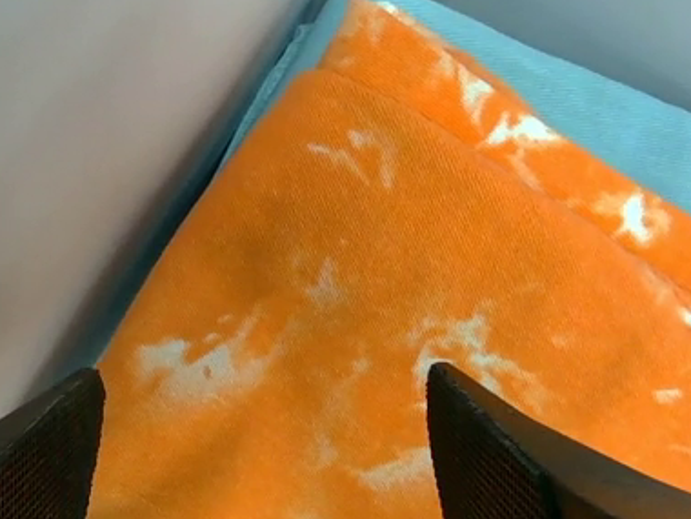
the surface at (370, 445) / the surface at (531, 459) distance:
10.6 cm
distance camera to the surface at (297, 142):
18.9 cm
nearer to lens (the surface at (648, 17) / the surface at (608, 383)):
the surface at (608, 383)
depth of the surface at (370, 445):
19.7 cm
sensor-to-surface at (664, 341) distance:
19.4 cm
